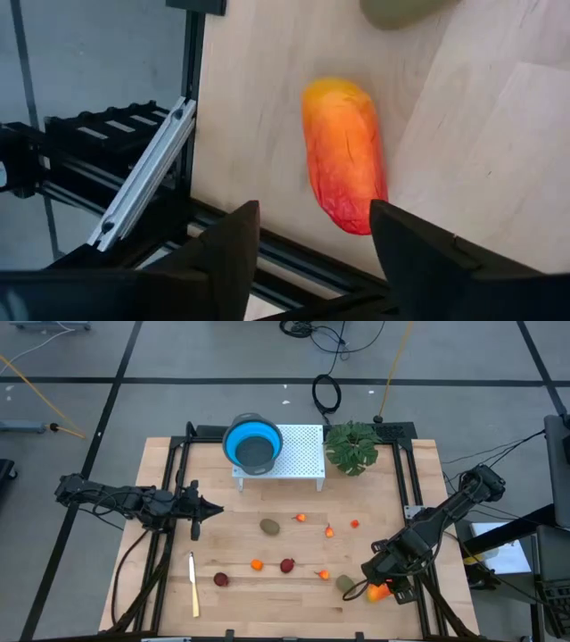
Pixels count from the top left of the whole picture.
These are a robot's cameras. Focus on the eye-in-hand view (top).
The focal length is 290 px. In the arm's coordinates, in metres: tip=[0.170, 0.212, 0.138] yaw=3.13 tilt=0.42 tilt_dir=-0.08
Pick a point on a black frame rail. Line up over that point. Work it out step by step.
Black frame rail: pixel (188, 67)
Where the gripper would land: (356, 152)
Error right in the image ≈ -0.167 m
Error up in the image ≈ 0.049 m
Image right, in the arm's axes = (cos(yaw), sin(yaw)) = (cos(3.13), sin(3.13)) = (-1.000, 0.012)
Image up, in the arm's axes = (-sin(yaw), cos(yaw)) = (-0.012, -1.000)
Move = error right × image right + error up × image up = -0.167 × (-1.000, 0.012) + 0.049 × (-0.012, -1.000) = (0.166, -0.051) m
Target = tip + move = (0.170, 0.212) + (0.166, -0.051) = (0.336, 0.161) m
Distance to move = √(0.166² + (-0.051)²) = 0.174 m
Lined up before moving (within 0.02 m)? 0.174 ≥ 0.02, so no
